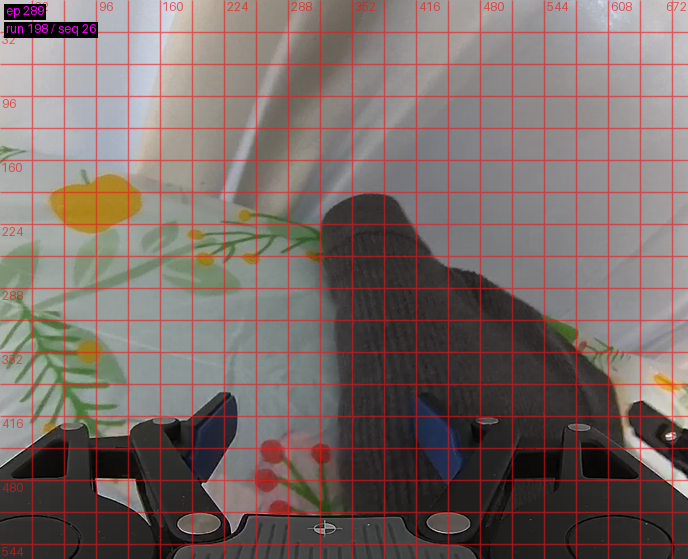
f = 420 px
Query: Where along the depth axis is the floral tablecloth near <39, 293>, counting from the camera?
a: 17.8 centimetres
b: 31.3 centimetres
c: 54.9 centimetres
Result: a: 17.8 centimetres
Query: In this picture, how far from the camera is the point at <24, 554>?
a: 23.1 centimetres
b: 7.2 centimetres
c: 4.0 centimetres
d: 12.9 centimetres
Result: c: 4.0 centimetres
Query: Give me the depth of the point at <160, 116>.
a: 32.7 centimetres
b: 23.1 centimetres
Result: b: 23.1 centimetres
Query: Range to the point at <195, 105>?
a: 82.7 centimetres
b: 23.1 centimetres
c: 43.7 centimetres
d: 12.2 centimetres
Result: b: 23.1 centimetres
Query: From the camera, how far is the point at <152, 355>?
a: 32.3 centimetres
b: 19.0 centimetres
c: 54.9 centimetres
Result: b: 19.0 centimetres
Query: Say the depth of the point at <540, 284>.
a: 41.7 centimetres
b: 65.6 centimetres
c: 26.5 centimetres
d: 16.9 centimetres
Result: a: 41.7 centimetres
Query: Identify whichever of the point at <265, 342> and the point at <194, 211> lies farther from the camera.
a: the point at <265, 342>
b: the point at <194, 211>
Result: b: the point at <194, 211>
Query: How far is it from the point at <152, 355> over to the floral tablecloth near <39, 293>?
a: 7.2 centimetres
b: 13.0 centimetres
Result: a: 7.2 centimetres
